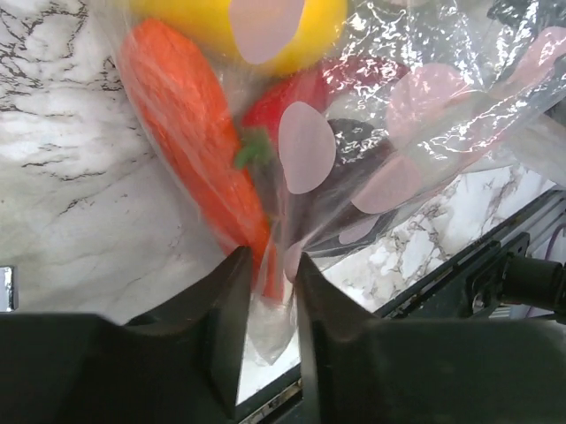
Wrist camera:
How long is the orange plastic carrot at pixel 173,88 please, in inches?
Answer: 3.6
